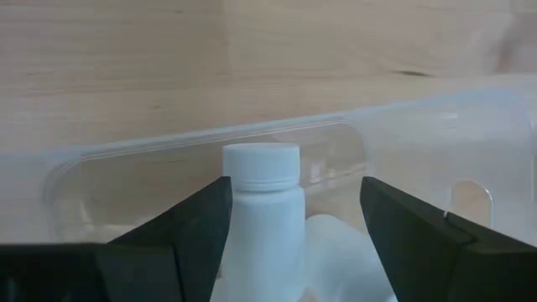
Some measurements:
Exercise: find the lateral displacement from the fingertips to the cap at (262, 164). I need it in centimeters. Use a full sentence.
The left-right offset of the cap at (262, 164) with respect to the end effector is 1.3 centimeters to the left.

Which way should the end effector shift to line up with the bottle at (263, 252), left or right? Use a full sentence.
The side of the gripper that the bottle at (263, 252) is on is the left.

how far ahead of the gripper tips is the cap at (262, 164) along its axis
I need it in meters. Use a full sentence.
The remaining forward travel before the fingers are even with the cap at (262, 164) is 0.009 meters.

